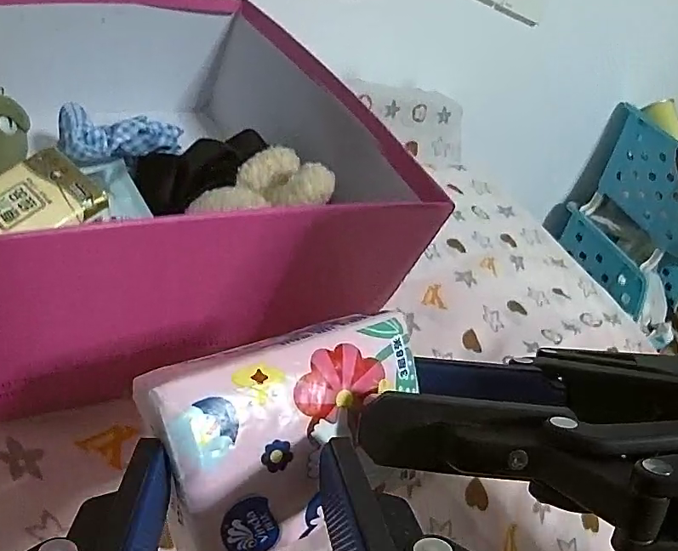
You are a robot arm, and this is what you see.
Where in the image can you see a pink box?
x=76, y=308
